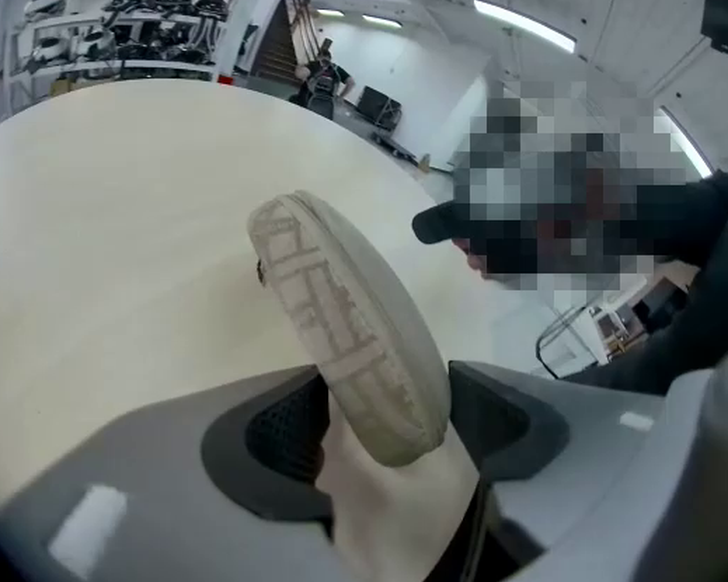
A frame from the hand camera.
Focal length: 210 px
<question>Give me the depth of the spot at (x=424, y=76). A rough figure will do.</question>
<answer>about 2.9 m</answer>
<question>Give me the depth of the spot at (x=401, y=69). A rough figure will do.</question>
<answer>about 3.0 m</answer>
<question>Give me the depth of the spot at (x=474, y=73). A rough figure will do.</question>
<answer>about 2.4 m</answer>
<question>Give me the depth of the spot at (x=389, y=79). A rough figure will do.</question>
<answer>about 3.3 m</answer>
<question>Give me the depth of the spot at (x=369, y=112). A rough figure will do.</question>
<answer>about 3.6 m</answer>
